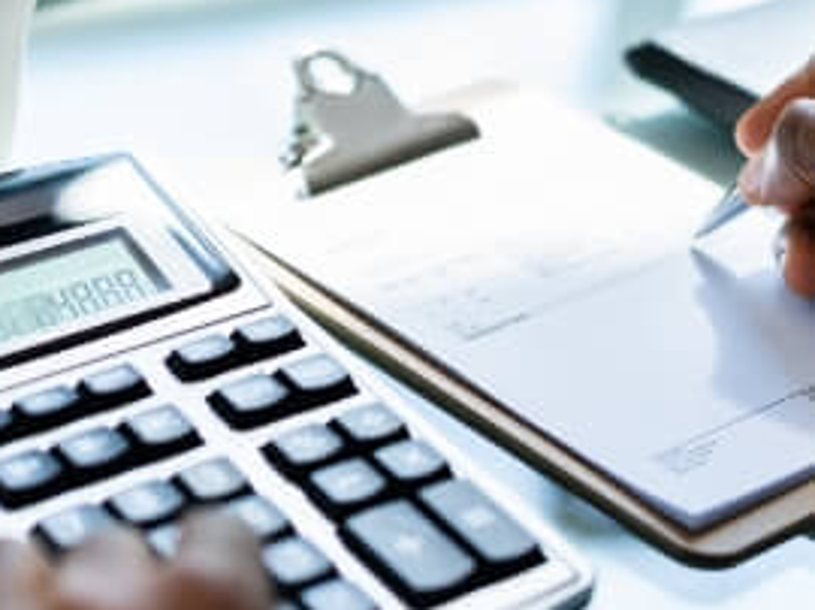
Q: how far away is the spot at pixel column 575, row 475 from the camera in this shot
Use cm. A rough figure will do. Write numbers in words.
A: Sixty-seven centimetres
Q: Depth comparison between the metal clip on clipboard seen at column 357, row 125 and the spot at pixel column 786, row 496: which is farther?
A: The metal clip on clipboard seen at column 357, row 125
Q: Distance of the spot at pixel column 490, row 212 from the lens, in cm? A rough figure will do. Write numbers in words.
A: Seventy-seven centimetres
